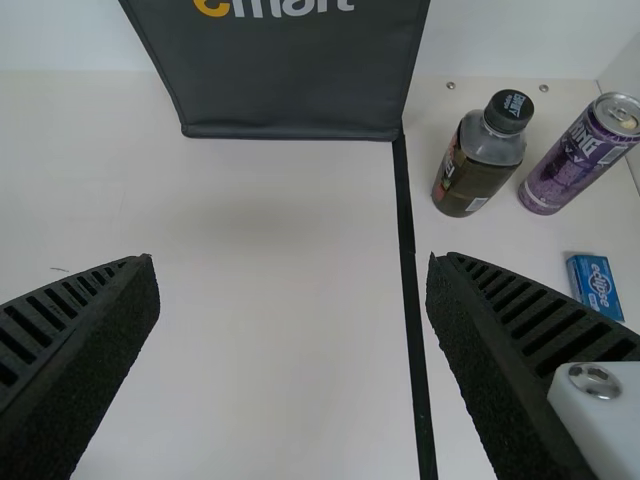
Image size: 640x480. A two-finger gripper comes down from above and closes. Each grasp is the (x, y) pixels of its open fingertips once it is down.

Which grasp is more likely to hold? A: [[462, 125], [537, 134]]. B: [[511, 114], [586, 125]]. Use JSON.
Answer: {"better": "A", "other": "finger_hits_object"}

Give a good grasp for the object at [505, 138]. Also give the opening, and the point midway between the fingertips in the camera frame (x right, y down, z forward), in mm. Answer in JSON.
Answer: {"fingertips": [[477, 107], [527, 128]], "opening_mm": 52, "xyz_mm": [178, -119, 383]}

